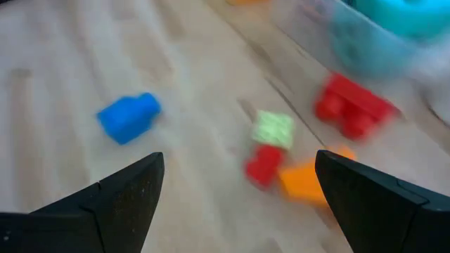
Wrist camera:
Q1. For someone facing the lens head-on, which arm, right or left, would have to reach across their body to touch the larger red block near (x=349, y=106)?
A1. Right

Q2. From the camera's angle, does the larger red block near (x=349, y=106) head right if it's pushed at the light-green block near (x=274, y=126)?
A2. No

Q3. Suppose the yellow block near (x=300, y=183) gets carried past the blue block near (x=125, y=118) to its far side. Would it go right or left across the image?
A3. Left

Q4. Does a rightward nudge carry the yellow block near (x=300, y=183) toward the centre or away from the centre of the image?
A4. Away from the centre

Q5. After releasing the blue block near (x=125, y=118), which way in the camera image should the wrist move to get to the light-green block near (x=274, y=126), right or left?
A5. Right

